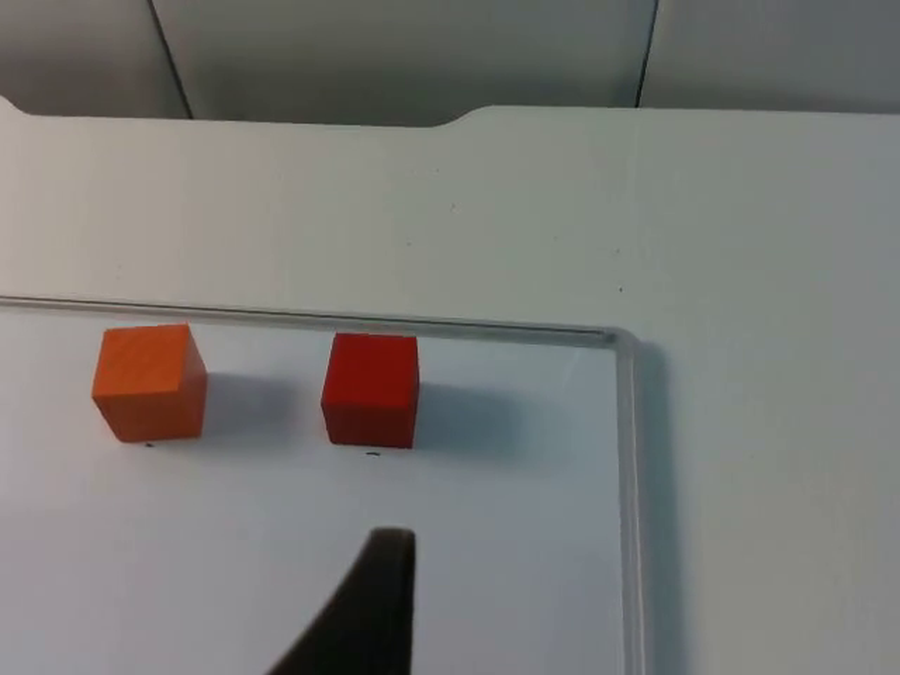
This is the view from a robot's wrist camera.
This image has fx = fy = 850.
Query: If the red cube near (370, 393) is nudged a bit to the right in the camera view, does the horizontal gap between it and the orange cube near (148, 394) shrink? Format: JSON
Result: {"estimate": "no"}
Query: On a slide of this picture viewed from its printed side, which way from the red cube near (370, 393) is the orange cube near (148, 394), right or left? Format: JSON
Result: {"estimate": "left"}
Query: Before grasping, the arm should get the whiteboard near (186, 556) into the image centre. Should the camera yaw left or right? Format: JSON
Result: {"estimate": "left"}
